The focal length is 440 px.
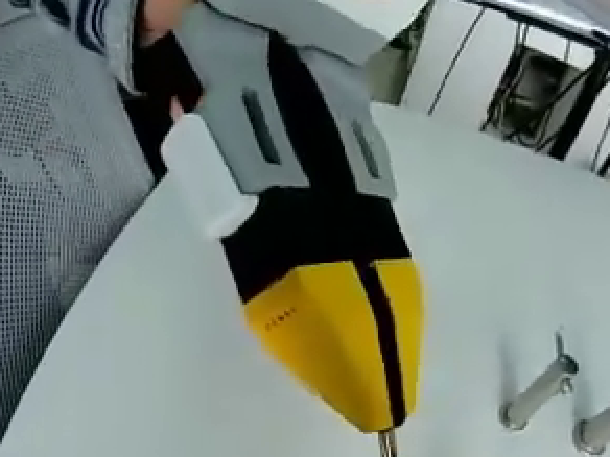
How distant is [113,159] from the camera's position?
1.007 ft

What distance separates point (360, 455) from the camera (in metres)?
0.200

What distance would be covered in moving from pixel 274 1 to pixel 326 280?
0.086 metres

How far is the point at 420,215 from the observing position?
0.354m

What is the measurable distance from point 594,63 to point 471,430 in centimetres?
70.6

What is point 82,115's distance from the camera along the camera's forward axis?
0.917ft

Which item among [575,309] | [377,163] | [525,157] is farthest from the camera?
[525,157]

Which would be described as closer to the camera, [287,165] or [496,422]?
[287,165]

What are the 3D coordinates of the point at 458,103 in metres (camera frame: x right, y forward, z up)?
(0.720, 1.992, 0.620)

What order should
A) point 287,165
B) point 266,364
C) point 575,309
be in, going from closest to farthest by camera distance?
1. point 287,165
2. point 266,364
3. point 575,309

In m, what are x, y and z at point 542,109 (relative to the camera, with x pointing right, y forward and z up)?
(1.366, 2.287, 0.741)

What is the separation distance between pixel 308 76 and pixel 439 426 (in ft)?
0.619

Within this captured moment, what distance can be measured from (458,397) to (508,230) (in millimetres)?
185

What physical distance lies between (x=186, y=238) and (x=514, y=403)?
0.234 meters

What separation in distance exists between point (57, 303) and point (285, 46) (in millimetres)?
223

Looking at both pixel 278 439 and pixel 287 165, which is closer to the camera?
pixel 287 165

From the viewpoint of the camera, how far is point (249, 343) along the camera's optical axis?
0.801 ft

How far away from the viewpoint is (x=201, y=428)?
20.2 centimetres

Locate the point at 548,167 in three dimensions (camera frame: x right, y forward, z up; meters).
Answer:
(0.287, 0.470, 0.079)

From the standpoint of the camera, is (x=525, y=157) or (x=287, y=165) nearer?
(x=287, y=165)

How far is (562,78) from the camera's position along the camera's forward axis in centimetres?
205.1

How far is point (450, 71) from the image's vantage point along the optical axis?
6.194 ft

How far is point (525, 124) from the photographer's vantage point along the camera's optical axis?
231.0 cm
